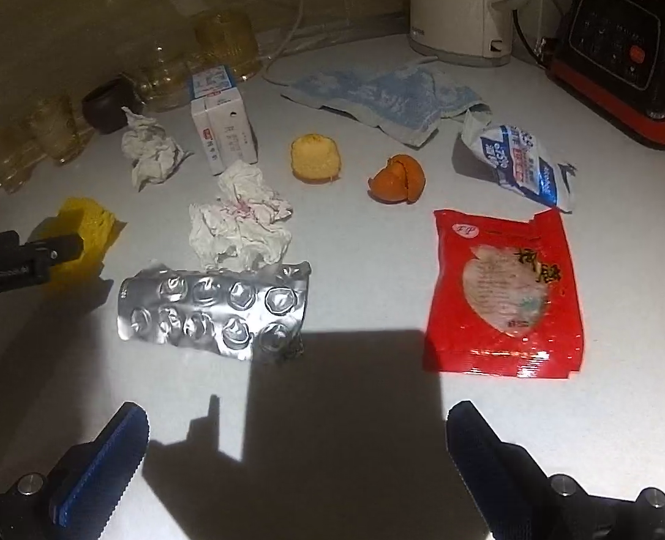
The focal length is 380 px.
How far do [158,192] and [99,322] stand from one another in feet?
0.444

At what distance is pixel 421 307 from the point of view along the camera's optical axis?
0.208 m

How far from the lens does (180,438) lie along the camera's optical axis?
0.560ft

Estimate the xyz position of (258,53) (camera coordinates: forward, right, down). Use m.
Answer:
(0.435, -0.091, -0.290)

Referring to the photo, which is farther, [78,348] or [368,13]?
[368,13]

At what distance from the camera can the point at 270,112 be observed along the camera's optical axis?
1.220 ft

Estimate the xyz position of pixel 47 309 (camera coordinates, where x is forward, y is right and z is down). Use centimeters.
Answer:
(23.5, -22.5, 2.7)

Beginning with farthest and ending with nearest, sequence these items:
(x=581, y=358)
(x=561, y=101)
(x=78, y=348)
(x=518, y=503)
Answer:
(x=561, y=101)
(x=78, y=348)
(x=581, y=358)
(x=518, y=503)

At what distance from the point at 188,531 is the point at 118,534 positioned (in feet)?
0.141

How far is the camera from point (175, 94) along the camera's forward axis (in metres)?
0.406

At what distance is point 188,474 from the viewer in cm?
15.8

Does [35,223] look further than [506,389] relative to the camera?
Yes

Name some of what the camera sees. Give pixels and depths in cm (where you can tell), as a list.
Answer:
- blue-white wrapper [518,159]: 25.5 cm
- red packet [506,291]: 19.8 cm
- red-black appliance [634,52]
- blister pack [215,309]: 20.1 cm
- blue cloth [389,95]: 33.6 cm

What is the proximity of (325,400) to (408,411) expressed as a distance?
0.042 meters

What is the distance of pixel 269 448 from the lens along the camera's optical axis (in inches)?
6.53

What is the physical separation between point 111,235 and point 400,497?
28.8cm

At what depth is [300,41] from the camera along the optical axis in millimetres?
486

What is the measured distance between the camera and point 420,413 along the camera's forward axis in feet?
0.561
